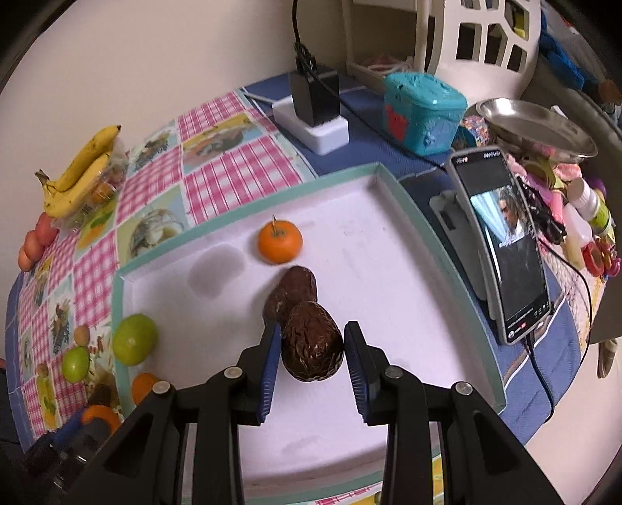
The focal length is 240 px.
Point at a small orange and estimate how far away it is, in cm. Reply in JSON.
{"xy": [280, 241], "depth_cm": 17.1}
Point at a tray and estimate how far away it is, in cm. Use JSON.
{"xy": [369, 259], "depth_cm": 18.7}
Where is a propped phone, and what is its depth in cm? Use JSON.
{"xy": [502, 241], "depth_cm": 13.6}
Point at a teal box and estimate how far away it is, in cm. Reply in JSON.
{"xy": [424, 111], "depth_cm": 17.2}
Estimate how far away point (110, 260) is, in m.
0.224
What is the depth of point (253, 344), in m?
0.171
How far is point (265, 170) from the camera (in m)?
0.236
